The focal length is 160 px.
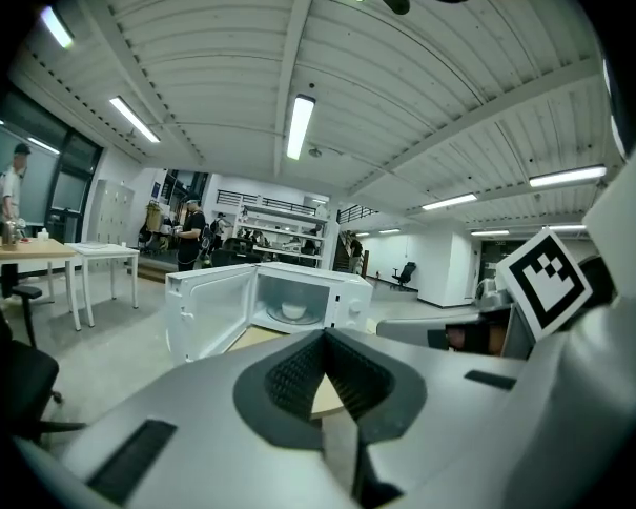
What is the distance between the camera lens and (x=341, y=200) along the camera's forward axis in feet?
12.883

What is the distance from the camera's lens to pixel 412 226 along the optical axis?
5064 mm

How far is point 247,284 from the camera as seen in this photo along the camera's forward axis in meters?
0.541

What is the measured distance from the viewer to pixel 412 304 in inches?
166.04

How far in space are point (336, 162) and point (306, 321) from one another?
9.901 ft

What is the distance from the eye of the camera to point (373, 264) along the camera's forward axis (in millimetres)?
5599

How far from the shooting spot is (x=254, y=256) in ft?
5.320

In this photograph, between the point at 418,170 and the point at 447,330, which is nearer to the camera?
the point at 447,330

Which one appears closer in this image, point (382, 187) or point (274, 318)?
point (274, 318)

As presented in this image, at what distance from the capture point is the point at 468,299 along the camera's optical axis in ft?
13.559

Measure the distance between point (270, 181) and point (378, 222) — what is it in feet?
11.850

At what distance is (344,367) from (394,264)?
578.5 centimetres

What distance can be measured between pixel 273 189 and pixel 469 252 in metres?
6.836

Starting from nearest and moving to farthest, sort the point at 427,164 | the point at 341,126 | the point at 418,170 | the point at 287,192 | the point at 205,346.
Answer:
1. the point at 205,346
2. the point at 341,126
3. the point at 427,164
4. the point at 418,170
5. the point at 287,192

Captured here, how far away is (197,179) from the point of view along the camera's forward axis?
4.530m

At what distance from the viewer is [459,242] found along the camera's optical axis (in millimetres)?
3892

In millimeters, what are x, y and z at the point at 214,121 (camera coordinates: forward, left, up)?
(1807, 1656, 2096)

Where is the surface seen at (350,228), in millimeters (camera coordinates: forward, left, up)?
(5393, -1131, 896)

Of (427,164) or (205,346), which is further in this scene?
(427,164)

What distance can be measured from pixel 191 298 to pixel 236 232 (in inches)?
122.12

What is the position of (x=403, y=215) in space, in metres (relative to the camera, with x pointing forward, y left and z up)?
(4.336, -2.558, 1.183)

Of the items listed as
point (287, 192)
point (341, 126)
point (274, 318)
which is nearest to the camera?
point (274, 318)

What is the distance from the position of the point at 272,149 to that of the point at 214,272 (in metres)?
3.096
